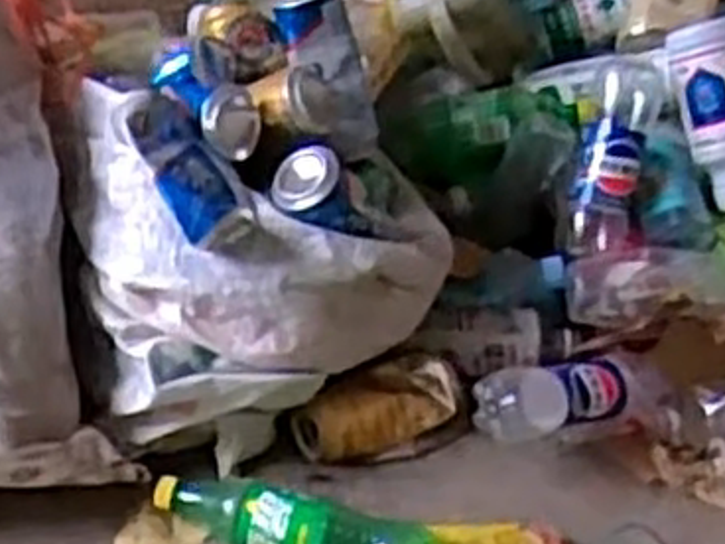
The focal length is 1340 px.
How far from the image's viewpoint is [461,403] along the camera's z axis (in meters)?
1.23

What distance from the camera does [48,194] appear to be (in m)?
1.13

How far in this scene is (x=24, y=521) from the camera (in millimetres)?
1130

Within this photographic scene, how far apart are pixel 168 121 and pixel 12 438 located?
297 mm

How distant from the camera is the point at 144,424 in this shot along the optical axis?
3.708 feet

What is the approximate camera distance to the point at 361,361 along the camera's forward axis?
1.18 m

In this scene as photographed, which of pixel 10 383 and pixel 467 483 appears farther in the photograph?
pixel 467 483

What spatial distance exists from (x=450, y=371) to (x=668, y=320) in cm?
19.6

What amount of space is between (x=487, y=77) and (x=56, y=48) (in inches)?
17.49

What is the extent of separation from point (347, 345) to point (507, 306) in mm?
208

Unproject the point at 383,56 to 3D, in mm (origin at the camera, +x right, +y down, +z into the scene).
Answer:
(19, -216, 1381)

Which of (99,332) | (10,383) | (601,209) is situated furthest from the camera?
(601,209)

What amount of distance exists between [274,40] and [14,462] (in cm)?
45.2

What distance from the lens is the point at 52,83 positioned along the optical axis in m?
1.24

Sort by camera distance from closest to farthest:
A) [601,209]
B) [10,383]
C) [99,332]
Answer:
1. [10,383]
2. [99,332]
3. [601,209]

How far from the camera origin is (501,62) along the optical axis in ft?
4.64

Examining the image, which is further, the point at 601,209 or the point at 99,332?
the point at 601,209

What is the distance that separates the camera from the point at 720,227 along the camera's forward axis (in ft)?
4.41

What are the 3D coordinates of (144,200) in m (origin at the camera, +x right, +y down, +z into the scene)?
(-0.183, -0.061, 1.124)

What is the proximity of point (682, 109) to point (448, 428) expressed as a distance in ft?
1.27

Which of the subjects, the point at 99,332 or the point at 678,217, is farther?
the point at 678,217

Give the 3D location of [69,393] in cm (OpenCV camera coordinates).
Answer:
(-24.6, 10.2, 111.0)

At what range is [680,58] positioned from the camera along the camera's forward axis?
52.54 inches
